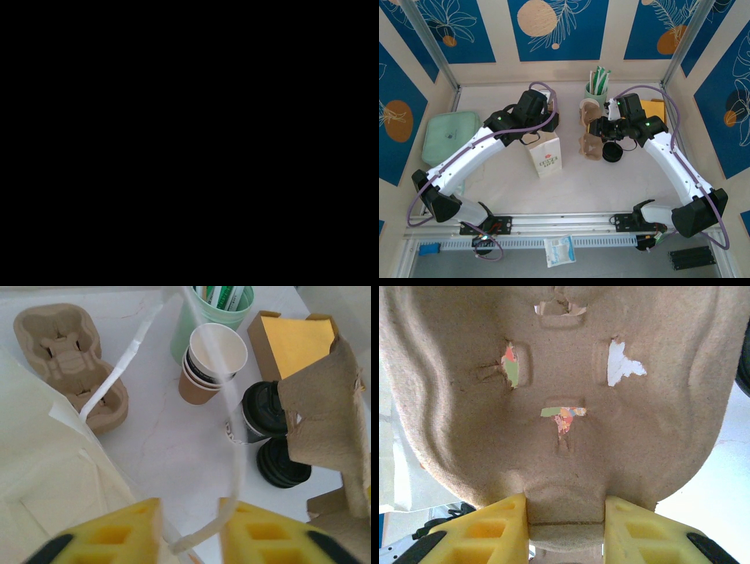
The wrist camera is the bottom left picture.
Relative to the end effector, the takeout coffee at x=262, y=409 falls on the right.
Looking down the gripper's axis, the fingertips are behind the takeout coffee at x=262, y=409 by 23.1 centimetres.
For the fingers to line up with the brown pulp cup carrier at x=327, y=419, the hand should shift 8.7 centimetres to the right.
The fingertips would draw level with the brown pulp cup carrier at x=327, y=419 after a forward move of 6.0 centimetres.
